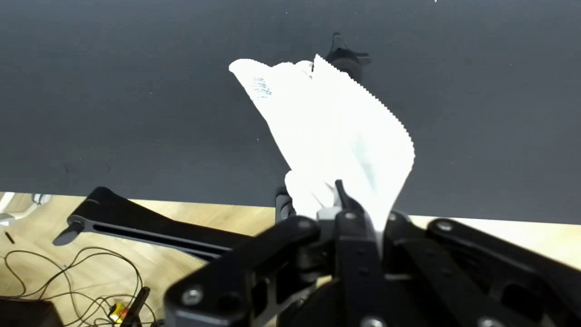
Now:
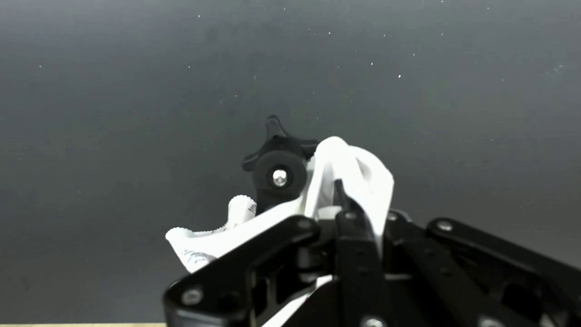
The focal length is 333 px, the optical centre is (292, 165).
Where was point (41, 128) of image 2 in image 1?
[119, 34]
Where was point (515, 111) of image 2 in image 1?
[536, 38]
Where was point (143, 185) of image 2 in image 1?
[203, 89]
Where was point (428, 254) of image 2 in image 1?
on the gripper
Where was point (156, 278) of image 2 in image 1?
[211, 167]
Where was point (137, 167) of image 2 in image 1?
[198, 73]
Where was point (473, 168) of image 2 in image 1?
[488, 89]
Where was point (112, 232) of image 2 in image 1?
[177, 128]
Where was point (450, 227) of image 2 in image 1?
on the gripper
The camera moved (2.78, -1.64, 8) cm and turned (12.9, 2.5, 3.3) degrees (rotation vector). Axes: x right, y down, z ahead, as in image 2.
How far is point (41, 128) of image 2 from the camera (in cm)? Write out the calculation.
Match in image 1: (119, 34)
Lens distortion: small
Corrected for the turn = (119, 34) rotated by (-12.9, -2.5, -3.3) degrees = (106, 123)
Parallax in x = 106 - 41 = 65 px
Pixels from centre = 106 - 292 = -186 px
Depth = (focal length * move right - pixels from centre * move ahead) / parallax = (333 * 2.78 - (-186) * 8) / 65 = (925.74 - (-1488)) / 65 = 2413.74 / 65 = 37.1 cm
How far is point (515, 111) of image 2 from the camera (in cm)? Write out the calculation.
Match in image 1: (536, 38)
Lens distortion: small
Corrected for the turn = (536, 38) rotated by (-12.9, -2.5, -3.3) degrees = (496, 109)
Parallax in x = 496 - 515 = -19 px
Pixels from centre = 496 - 292 = 204 px
Depth = (focal length * move right - pixels from centre * move ahead) / parallax = (333 * 2.78 - 204 * 8) / (-19) = (925.74 - 1632) / (-19) = -706.26 / (-19) = 37.2 cm
